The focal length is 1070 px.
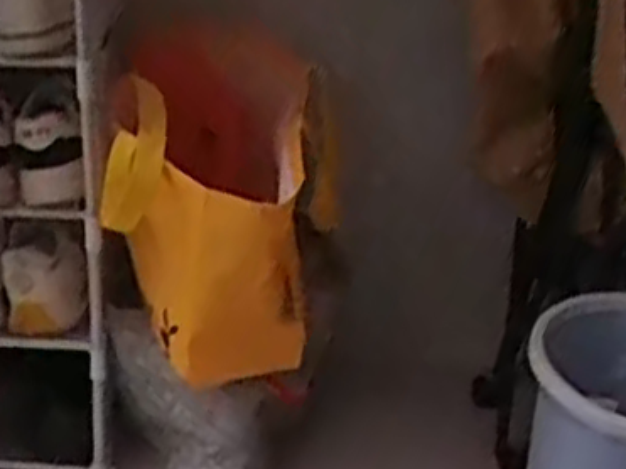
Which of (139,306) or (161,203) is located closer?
(161,203)

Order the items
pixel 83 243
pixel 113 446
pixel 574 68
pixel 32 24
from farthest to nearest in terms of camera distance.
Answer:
pixel 113 446, pixel 83 243, pixel 32 24, pixel 574 68

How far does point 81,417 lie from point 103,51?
0.43m

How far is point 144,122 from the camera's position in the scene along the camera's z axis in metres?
1.02

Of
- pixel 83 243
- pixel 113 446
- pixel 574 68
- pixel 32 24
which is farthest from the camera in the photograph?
pixel 113 446

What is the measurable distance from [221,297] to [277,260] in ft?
0.27

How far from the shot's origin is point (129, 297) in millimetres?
1124

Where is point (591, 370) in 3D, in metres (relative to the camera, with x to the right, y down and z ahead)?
(0.323, 0.158, 1.276)

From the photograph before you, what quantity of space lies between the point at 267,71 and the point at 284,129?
0.07 meters

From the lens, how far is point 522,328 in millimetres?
1114

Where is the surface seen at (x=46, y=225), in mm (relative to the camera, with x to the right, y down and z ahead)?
(-276, -10, 1097)

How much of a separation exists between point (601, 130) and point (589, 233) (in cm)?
21.2

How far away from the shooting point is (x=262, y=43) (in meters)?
1.02

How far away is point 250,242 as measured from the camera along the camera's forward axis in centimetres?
100.7

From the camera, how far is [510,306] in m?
1.10

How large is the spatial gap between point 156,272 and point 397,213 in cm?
24.8

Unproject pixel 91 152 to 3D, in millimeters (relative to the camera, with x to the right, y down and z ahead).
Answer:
(-219, -81, 1055)

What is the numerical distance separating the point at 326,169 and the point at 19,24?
333 mm

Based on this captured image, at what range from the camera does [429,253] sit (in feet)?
3.49

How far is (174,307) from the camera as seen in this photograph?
1.09 m

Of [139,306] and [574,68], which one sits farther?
[139,306]

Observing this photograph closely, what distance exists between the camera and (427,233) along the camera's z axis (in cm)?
104.9
